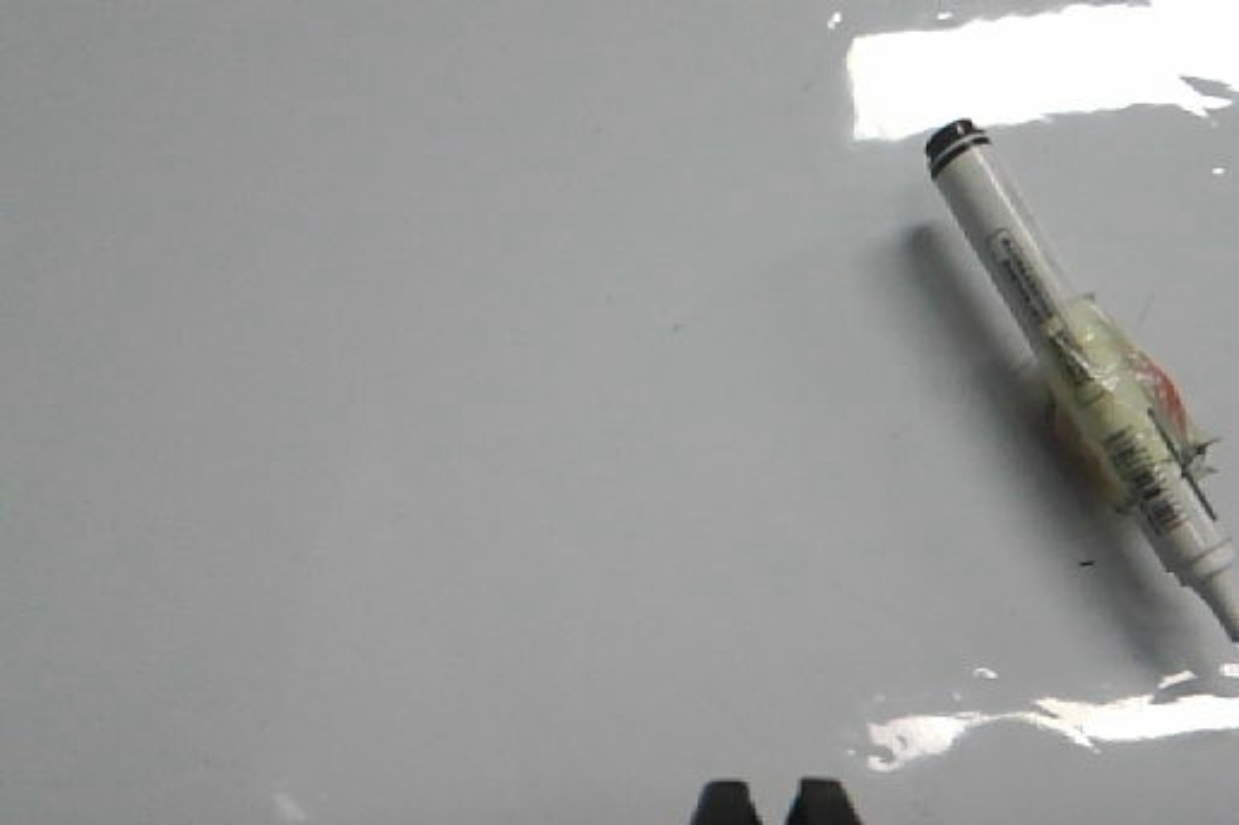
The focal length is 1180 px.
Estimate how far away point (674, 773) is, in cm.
26.2
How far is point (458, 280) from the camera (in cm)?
29.1
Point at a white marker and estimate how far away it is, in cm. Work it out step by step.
Position in the image: (1115, 395)
Endpoints: (929, 140), (1231, 566)
Apparent size = √((1231 - 929)² + (566 - 140)²) = 522 px
Physical size ≈ 11.6 cm
Depth = focal length · physical size / apparent size = 1180 · 11.6 / 522 = 26.2 cm
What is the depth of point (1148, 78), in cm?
30.1
